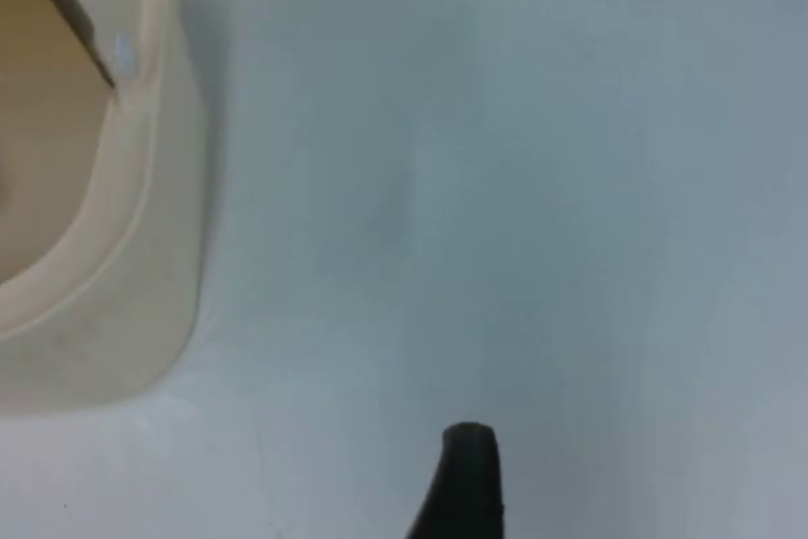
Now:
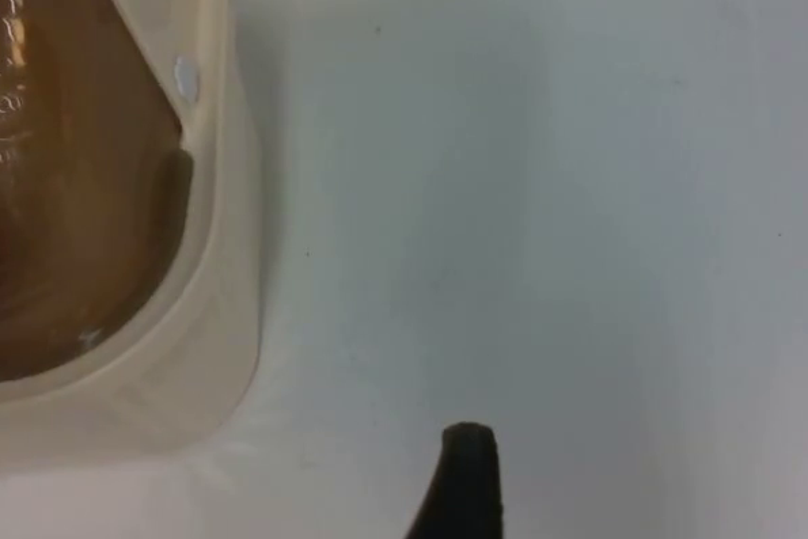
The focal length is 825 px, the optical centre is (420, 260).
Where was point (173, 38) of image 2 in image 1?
[113, 20]
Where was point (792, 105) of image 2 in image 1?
[703, 65]
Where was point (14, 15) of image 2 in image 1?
out of view
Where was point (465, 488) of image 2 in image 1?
on the gripper
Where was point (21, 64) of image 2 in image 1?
out of view
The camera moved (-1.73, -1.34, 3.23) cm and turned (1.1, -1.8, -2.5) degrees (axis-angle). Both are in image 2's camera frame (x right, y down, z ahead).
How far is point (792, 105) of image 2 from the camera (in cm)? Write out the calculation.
Same point in image 1: (703, 65)
Lens distortion: small
Without the rotation = (703, 65) rotated by (-1.1, 1.8, 2.5) degrees = (739, 93)
Shift in x = 739 - 792 = -53 px
Pixels from centre = 739 - 420 = 319 px
Depth = (focal length · move right - pixels from centre · move ahead) / shift = (825 · (-1.73) - 319 · 3.23) / (-53) = (-1427.25 - 1030.37) / (-53) = -2457.62 / (-53) = 46.4 cm
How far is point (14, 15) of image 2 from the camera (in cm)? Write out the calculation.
Same point in image 1: out of view, so can't triangulate
Estimated depth ≈ 25.2 cm
